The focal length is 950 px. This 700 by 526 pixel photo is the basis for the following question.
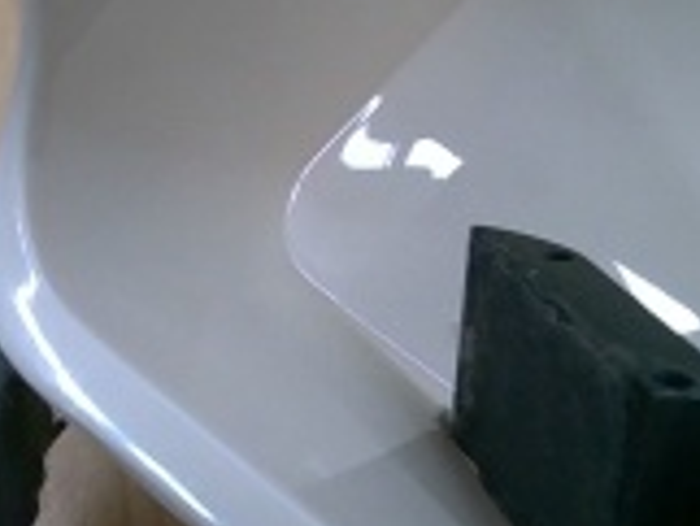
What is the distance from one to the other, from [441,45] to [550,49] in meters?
0.02

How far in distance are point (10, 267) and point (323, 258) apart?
0.205 ft

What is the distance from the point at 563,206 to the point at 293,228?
1.53 inches

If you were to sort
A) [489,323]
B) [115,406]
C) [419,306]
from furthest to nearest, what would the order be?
[419,306] > [489,323] > [115,406]

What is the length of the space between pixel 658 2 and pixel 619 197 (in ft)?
0.15

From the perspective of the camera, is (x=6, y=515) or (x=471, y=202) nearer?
(x=6, y=515)

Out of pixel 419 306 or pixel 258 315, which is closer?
pixel 258 315

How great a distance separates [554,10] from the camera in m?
0.17

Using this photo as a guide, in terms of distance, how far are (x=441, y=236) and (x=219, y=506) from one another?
7.4 centimetres

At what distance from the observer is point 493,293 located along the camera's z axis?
9.5 centimetres

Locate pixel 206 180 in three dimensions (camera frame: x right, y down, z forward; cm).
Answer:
(-1.8, -1.1, 11.9)

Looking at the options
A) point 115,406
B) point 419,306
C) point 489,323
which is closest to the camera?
point 115,406

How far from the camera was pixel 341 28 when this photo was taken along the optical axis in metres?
0.13

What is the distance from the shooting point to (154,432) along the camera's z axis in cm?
7.1

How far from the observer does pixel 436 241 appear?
0.14m

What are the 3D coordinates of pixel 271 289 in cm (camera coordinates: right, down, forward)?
(-1.0, 0.3, 11.9)

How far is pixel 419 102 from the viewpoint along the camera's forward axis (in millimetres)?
153

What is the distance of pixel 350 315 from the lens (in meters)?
0.13

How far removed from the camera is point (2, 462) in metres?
0.07

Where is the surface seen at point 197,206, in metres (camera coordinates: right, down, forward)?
(-0.019, -0.007, 0.117)

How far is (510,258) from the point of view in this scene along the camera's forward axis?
93 mm

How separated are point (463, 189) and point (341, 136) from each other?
0.065ft

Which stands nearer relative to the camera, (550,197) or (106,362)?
(106,362)
